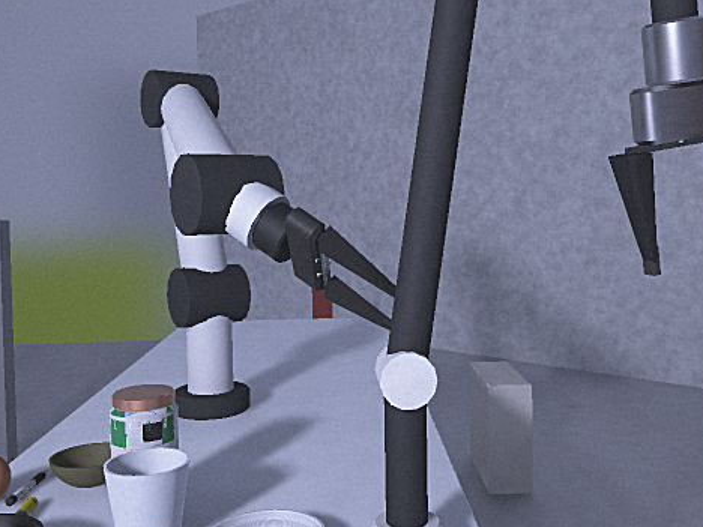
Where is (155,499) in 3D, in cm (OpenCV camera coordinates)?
(-19.3, 23.2, 76.2)

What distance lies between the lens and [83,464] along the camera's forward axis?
39.72 inches

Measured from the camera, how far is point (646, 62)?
71.3 centimetres

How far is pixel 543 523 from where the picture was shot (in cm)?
223.9

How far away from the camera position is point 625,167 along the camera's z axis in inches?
27.57

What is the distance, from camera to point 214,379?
125.8 cm

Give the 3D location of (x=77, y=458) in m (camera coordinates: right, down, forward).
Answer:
(-0.357, 0.254, 1.009)

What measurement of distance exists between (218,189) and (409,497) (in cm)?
40.0

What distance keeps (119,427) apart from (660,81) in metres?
0.666

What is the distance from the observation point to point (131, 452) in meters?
0.825

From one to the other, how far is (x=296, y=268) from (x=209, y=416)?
1.408 feet

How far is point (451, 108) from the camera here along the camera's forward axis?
70.3 centimetres

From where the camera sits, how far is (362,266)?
811mm

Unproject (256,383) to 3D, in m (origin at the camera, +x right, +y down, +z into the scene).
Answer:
(-0.183, 0.230, 1.471)

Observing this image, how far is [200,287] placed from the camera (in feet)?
4.015
